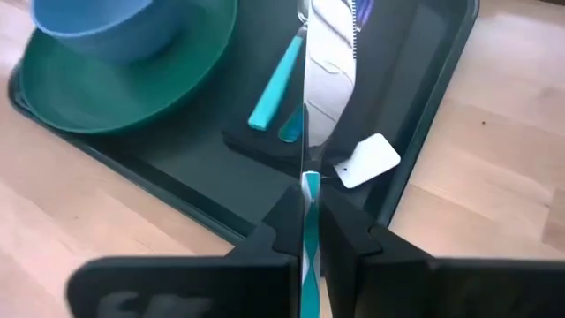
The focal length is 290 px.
Input: How much does the white tag measure along its longest side?
(a) 4.7 centimetres
(b) 1.6 centimetres
(c) 2.7 centimetres
Output: (a) 4.7 centimetres
